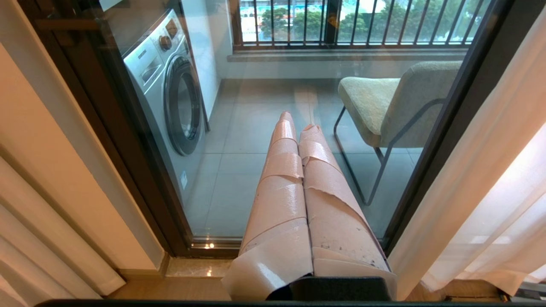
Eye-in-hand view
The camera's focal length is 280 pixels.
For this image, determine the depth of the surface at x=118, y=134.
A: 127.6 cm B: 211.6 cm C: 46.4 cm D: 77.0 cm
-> D
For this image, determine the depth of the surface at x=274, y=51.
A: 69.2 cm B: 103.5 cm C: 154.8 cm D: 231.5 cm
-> A
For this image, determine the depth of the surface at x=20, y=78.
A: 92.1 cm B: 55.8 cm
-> B
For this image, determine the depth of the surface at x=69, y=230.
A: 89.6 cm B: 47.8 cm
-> A
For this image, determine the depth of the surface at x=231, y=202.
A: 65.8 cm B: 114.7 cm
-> B
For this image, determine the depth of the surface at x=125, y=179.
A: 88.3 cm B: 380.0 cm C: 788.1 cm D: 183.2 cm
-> A
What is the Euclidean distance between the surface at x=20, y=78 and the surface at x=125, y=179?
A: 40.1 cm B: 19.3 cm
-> A
